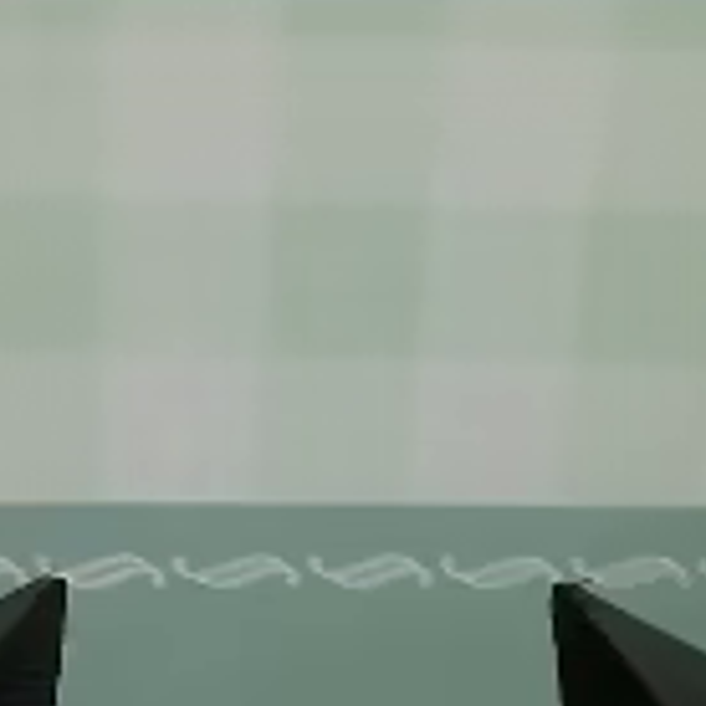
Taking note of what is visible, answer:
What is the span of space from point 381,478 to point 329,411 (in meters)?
0.02

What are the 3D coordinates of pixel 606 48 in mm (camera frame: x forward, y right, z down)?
(293, 59, -71)

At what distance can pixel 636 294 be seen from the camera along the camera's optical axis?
12.09 inches

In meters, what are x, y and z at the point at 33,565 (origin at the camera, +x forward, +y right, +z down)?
(0.305, -0.080, 0.053)

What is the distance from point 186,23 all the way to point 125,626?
150 millimetres

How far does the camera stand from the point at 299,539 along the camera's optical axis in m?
0.31

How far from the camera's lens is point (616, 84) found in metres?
0.29

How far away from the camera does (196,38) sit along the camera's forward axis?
285mm

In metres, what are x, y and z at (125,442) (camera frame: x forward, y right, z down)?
(0.302, -0.056, 0.022)

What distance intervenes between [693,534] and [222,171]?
0.15 m

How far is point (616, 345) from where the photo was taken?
310 mm

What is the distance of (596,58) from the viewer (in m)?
0.29

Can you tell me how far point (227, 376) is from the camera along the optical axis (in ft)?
0.99

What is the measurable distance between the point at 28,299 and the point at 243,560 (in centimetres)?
8.4

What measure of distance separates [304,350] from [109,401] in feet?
0.16

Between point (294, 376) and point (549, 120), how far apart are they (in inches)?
3.40

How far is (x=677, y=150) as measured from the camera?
300 millimetres

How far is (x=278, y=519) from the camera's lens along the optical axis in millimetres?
311
